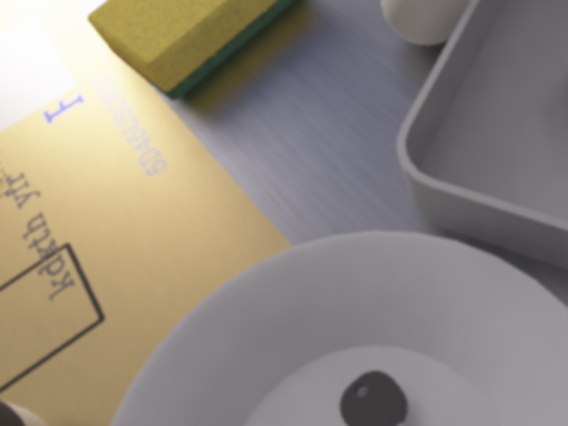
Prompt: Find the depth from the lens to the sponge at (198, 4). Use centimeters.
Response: ~31.5 cm

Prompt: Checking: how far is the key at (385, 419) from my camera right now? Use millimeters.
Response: ~215 mm

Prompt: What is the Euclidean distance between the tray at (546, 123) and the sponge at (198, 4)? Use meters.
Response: ~0.166 m

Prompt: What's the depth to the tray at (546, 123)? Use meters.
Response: ~0.252 m

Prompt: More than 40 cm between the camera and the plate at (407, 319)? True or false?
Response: false

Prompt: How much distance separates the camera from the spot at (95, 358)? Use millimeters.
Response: ~270 mm

